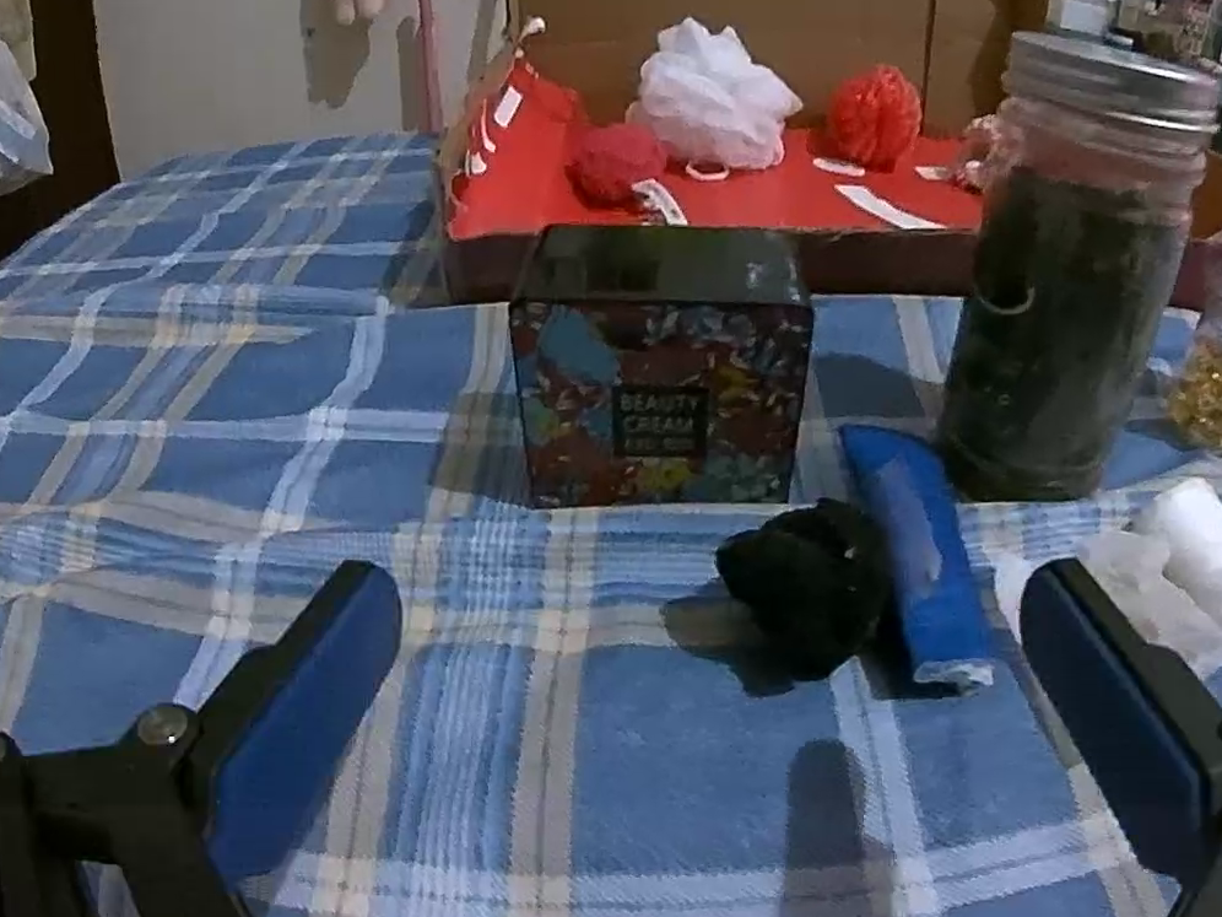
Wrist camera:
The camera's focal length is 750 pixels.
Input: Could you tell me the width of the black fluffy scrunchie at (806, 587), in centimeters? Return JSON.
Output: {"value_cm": 3.3}
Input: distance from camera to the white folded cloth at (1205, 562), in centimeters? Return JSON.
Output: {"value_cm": 16.3}
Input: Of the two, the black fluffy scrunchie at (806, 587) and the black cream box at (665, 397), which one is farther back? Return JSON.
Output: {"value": "black cream box"}
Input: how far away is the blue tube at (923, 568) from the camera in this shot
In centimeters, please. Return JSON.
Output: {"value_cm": 16.1}
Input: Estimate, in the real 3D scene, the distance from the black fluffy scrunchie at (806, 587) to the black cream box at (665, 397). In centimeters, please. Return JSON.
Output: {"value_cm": 5.7}
